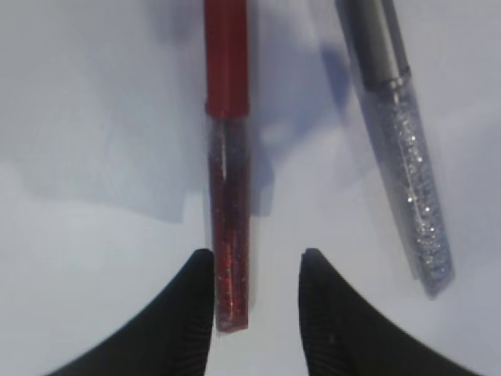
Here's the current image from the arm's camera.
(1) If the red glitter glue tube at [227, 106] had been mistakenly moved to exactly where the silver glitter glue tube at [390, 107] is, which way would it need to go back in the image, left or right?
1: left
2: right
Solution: 1
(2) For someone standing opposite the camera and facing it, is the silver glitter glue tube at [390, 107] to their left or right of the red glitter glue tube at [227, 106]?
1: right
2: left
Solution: 2
